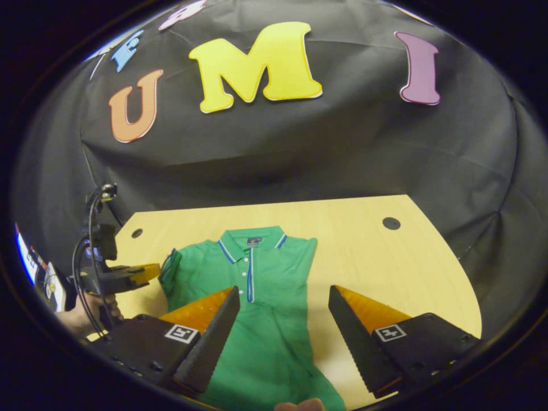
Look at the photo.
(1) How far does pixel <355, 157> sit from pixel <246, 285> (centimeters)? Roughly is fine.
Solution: distance from pixel <246, 285> to pixel <355, 157> is roughly 48 cm
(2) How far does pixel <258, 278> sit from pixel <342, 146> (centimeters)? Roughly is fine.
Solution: distance from pixel <342, 146> to pixel <258, 278> is roughly 44 cm
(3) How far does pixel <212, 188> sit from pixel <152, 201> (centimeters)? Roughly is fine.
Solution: distance from pixel <152, 201> to pixel <212, 188> is roughly 34 cm
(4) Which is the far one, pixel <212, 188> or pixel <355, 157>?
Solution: Between pixel <212, 188> and pixel <355, 157>, the object deeper in the scene is pixel <212, 188>.
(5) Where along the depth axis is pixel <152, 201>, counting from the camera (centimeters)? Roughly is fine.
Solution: Pixel <152, 201> appears at a camera distance of 69 cm.
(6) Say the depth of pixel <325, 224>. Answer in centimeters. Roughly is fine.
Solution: The distance between the lens and pixel <325, 224> is 48 cm.
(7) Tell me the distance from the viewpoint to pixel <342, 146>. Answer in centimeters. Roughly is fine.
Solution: The distance between the lens and pixel <342, 146> is 47 cm.
